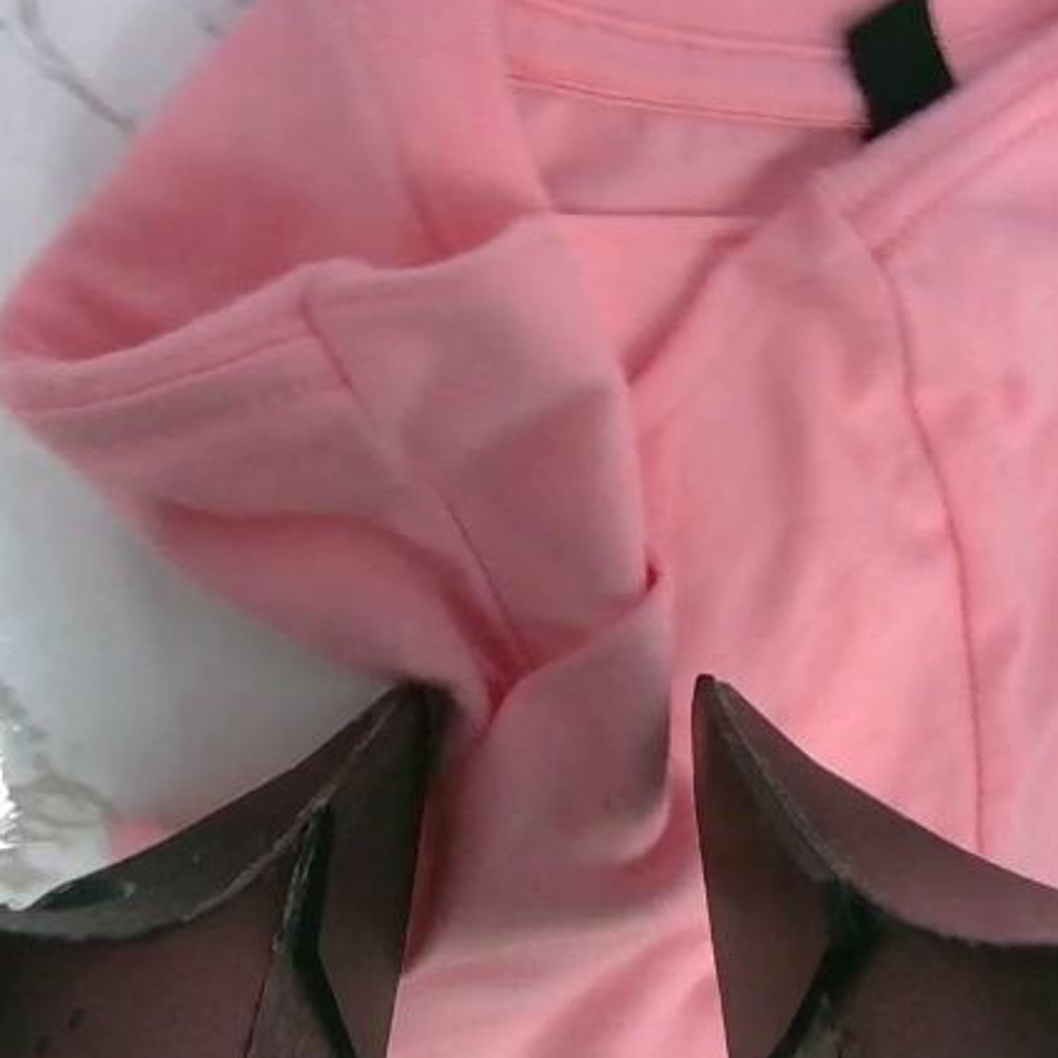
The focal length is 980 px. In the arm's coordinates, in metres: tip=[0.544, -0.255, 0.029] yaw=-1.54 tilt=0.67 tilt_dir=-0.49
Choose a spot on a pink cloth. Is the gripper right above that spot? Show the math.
Pink cloth: pixel (510, 330)
Where the gripper would land: (555, 699)
Gap right in the picture ≈ -0.008 m
Gap up in the picture ≈ 0.055 m
Picture right, in the arm's axes = (cos(yaw), sin(yaw)) = (cos(-1.54), sin(-1.54)) = (0.031, -1.000)
Picture up, in the arm's axes = (-sin(yaw), cos(yaw)) = (1.000, 0.031)
Move = gap right × picture right + gap up × picture up = -0.008 × (0.031, -1.000) + 0.055 × (1.000, 0.031) = (0.055, 0.010) m
Goal = tip + move = (0.544, -0.255) + (0.055, 0.010) = (0.599, -0.245) m
Length of the move = √(0.055² + 0.010²) = 0.056 m
Lined up (within 0.02 m)? 0.056 ≥ 0.02, so no
